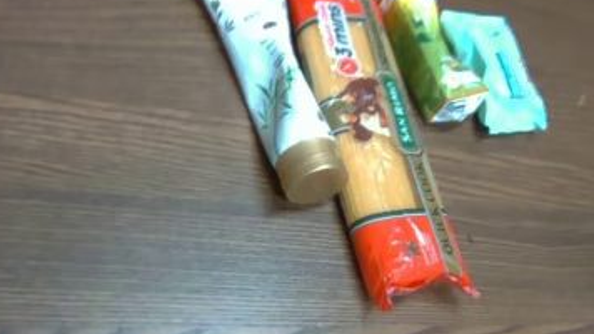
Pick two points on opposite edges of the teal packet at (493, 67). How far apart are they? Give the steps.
Real size ≈ 12.5 cm
Edges: (472, 14), (520, 131)
Size in pixels = sqrt((520 - 472)^2 + (131 - 14)^2) = 126 px
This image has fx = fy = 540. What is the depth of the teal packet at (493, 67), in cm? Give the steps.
Depth = focal length * real size / size in pixels = 540 * 12.5 / 126 = 53.6 cm
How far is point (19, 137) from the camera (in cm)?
35.0
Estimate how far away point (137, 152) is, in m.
0.377
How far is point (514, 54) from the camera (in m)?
0.517
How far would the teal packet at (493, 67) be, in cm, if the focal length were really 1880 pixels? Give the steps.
Depth = focal length * real size / size in pixels = 1880 * 12.5 / 126 = 186.5 cm
